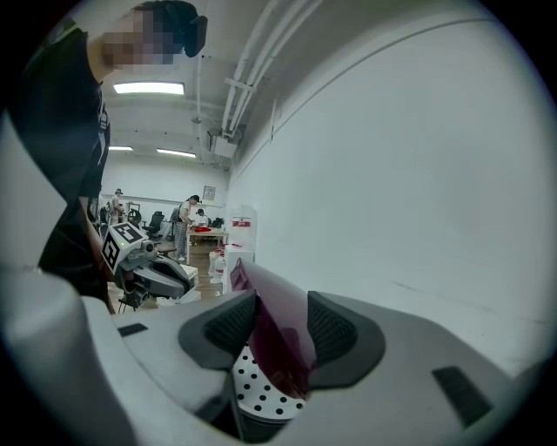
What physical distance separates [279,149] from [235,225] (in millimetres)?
914

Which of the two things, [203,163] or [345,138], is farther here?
[203,163]

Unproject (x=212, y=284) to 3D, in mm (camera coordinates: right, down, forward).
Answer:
(-1202, 1060, 2069)

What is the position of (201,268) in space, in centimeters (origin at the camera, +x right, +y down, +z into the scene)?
(-177.9, 99.2, 262.3)

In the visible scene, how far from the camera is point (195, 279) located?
141.9 cm

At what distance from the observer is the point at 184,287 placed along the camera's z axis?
199 mm

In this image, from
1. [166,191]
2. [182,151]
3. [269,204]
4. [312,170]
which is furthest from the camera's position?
[166,191]

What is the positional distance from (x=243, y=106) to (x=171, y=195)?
15.921 ft

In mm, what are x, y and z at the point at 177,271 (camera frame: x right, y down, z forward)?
(-209, 94, 218)

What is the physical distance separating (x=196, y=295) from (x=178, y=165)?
18.221 ft

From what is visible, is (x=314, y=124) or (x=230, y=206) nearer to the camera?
(x=314, y=124)

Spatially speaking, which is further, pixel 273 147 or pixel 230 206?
pixel 230 206

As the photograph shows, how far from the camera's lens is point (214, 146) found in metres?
3.090

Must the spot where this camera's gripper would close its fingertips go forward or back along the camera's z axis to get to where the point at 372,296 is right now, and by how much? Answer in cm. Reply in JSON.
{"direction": "forward", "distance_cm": 26.4}

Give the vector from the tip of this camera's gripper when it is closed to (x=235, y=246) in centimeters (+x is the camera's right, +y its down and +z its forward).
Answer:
(-50.1, 18.8, 132.2)

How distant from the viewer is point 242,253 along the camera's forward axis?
137.1 centimetres

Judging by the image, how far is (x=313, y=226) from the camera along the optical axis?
0.683m

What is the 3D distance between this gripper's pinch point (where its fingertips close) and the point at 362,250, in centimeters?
45.3

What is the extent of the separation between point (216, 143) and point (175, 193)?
126.53 inches

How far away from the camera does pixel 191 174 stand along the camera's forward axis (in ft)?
15.456

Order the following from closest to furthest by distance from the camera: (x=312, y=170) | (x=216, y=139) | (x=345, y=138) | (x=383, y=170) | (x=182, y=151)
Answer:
(x=383, y=170)
(x=345, y=138)
(x=312, y=170)
(x=216, y=139)
(x=182, y=151)

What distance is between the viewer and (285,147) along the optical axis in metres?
1.058

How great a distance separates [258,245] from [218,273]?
1422mm

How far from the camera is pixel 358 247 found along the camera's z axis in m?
0.453

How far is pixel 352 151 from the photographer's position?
1.633 ft

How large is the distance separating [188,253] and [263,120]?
3.141m

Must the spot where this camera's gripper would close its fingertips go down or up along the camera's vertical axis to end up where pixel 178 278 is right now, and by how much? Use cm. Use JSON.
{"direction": "down", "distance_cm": 5.2}
